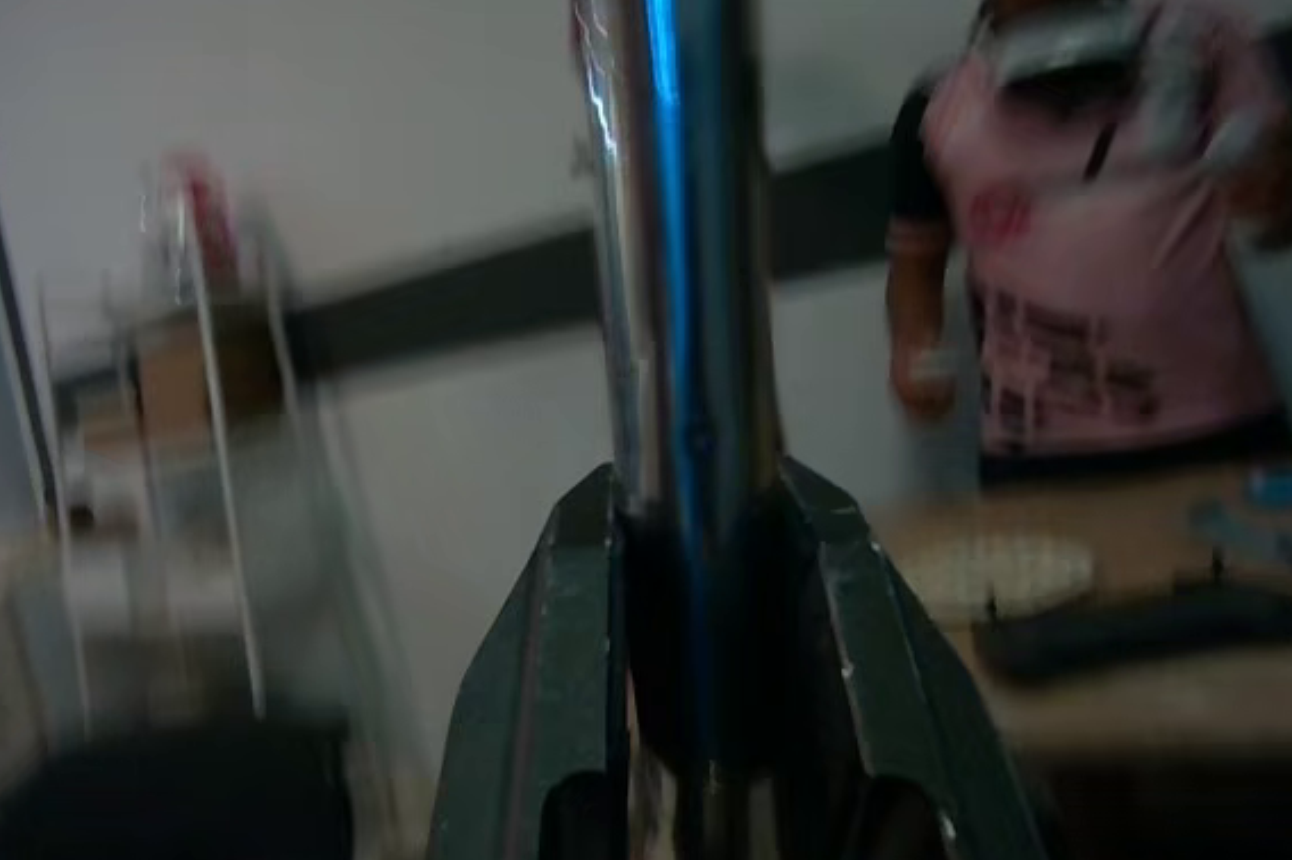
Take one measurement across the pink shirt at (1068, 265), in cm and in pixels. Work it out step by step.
Actual span ≈ 39.8 cm
Endpoints: (1023, 103), (1120, 449)
Apparent span = √((1120 − 1023)² + (449 − 103)²) = 359 px
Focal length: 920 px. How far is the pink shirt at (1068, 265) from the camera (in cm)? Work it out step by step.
Distance from the camera = focal length × actual span / apparent span = 920 × 39.8 / 359 = 102.0 cm
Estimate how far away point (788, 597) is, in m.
0.083
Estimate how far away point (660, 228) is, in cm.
8.1
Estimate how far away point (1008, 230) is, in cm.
104.0
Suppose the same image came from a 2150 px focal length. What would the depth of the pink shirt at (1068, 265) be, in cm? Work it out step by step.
Distance from the camera = focal length × actual span / apparent span = 2150 × 39.8 / 359 = 238.4 cm
